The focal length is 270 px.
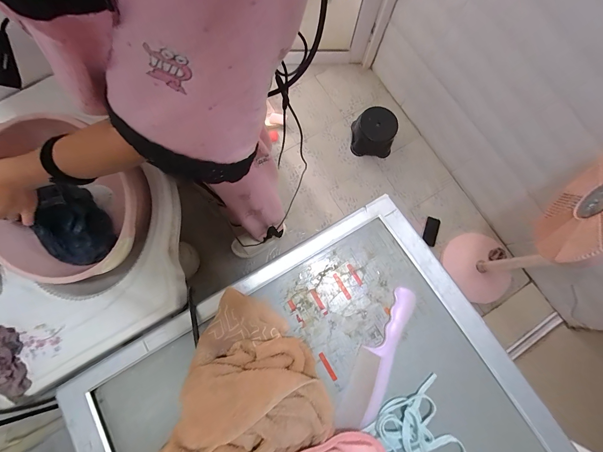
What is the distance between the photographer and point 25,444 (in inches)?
18.56

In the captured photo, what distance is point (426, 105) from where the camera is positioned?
1371mm

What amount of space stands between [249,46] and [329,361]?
378 millimetres

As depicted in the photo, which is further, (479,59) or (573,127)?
(479,59)

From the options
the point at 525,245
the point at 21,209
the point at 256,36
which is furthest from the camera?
the point at 525,245

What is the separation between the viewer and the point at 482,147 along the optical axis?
1.229 metres

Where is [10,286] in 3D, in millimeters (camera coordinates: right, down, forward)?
(-583, 123, 548)

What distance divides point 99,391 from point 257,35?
48.0cm

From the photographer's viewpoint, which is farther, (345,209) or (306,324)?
(345,209)

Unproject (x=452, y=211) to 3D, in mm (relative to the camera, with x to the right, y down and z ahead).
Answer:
(794, -75, 1409)

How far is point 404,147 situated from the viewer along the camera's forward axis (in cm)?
148.6

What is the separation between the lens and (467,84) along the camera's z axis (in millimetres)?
1116

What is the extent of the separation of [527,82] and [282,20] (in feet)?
3.636

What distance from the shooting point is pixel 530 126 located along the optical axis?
3.315 feet

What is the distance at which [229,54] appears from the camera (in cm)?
17.5

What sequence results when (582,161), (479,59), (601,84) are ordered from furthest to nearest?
1. (479,59)
2. (582,161)
3. (601,84)

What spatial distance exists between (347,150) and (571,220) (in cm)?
101.1

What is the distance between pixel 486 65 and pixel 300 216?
98.9cm

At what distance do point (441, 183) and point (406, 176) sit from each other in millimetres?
182

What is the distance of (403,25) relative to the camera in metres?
1.259

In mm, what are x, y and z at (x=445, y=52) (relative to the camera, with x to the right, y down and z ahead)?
(615, -741, 1139)

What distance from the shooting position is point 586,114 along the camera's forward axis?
815 millimetres

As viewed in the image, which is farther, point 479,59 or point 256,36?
point 479,59
